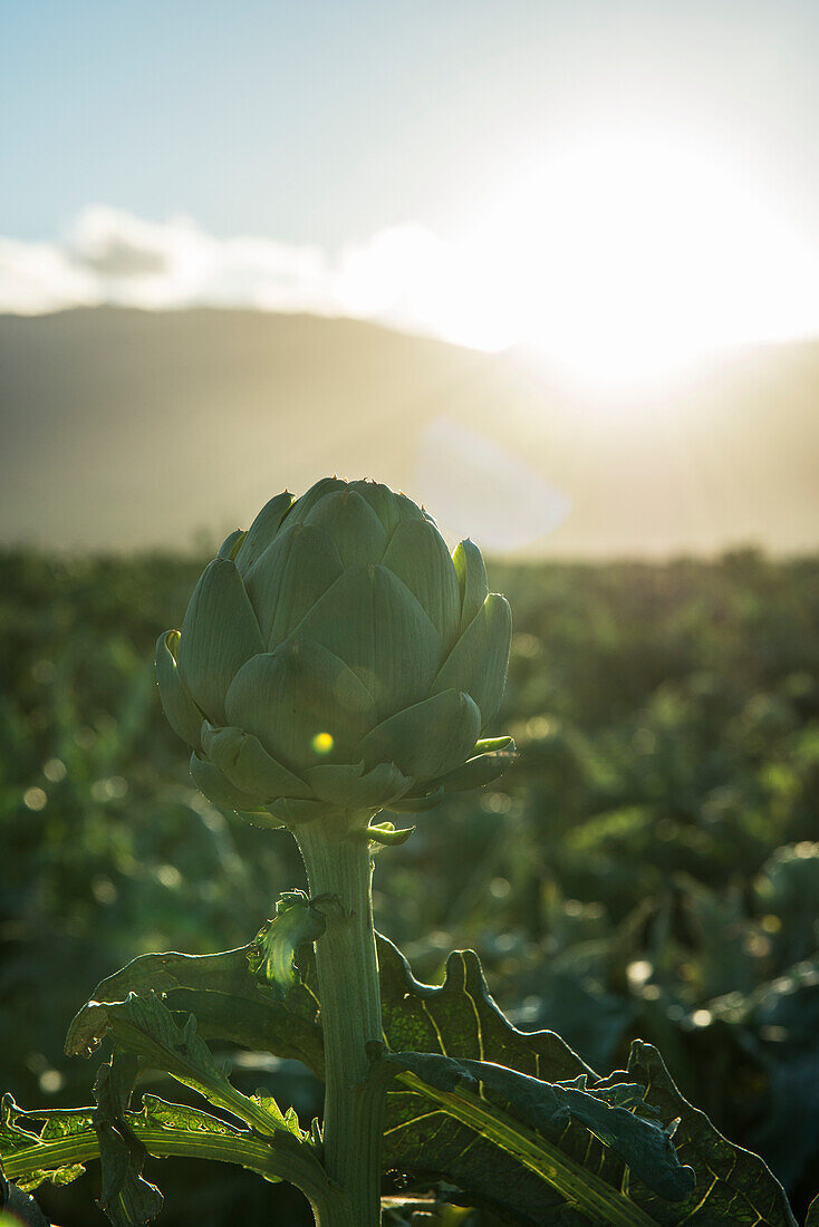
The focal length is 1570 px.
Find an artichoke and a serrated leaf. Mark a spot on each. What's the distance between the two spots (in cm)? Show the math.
Artichoke: at (338, 662), depth ≈ 45.1 cm
Serrated leaf: at (559, 1114), depth ≈ 44.1 cm
Difference in the image plane ≈ 14.1 cm
Depth difference = 45.1 - 44.1 = 1.0 cm
Straight-line distance = sqrt(difference in the image plane^2 + depth difference^2) = sqrt(14.1^2 + 1.0^2) = 14.1 cm
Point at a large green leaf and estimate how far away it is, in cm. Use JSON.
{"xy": [210, 1004], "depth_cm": 48.0}
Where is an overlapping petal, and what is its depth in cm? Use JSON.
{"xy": [217, 637], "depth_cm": 46.3}
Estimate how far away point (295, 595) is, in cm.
46.1
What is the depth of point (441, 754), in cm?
46.3
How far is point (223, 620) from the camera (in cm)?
46.3
